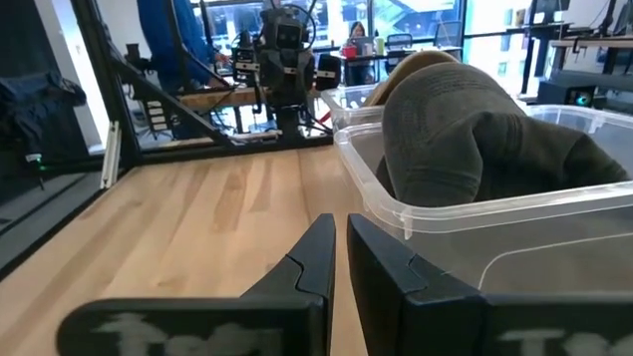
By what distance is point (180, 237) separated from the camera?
0.44 metres

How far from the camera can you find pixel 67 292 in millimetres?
355

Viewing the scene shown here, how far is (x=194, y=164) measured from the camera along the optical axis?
71.4 cm

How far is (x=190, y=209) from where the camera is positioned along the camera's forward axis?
20.22 inches

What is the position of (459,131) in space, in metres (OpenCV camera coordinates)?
(0.106, -0.035, 0.241)

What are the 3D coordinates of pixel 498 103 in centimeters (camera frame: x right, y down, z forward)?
(15.3, -6.3, 27.1)

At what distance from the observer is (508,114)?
0.24 metres

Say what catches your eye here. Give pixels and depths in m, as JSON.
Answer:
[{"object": "dark grey hat", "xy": [467, 138], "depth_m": 0.235}]

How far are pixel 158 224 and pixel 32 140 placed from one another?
1.578 feet

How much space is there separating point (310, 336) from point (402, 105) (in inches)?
11.30

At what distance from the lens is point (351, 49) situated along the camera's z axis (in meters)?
3.74

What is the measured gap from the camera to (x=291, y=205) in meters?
0.50

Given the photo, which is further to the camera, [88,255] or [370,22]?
[370,22]

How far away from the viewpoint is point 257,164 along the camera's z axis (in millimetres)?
680

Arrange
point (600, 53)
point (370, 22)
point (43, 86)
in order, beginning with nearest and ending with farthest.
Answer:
point (43, 86), point (600, 53), point (370, 22)

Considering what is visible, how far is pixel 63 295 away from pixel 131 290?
3.02 inches

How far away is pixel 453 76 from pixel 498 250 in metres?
0.17

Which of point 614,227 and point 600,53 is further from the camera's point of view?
point 600,53
